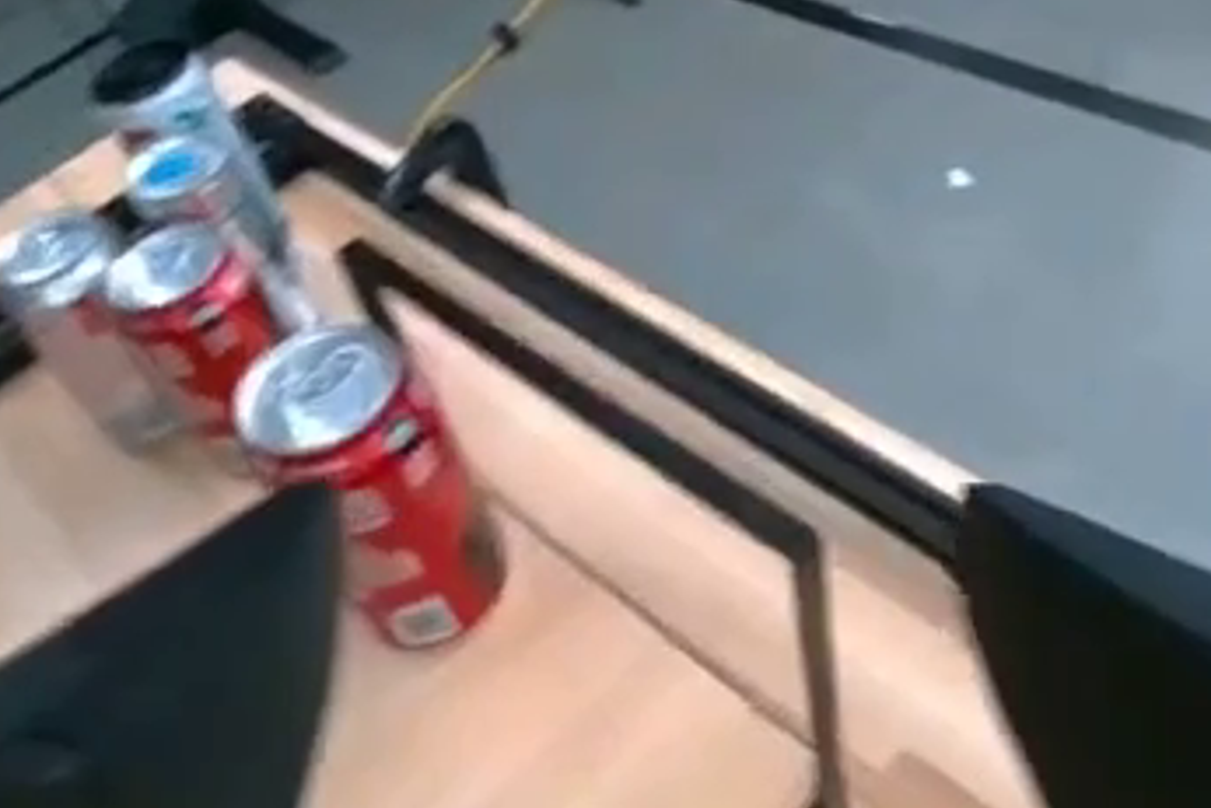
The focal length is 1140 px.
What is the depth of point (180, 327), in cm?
49.9
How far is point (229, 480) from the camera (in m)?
0.58
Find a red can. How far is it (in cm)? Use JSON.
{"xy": [187, 299], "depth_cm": 49.7}
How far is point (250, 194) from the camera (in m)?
0.57
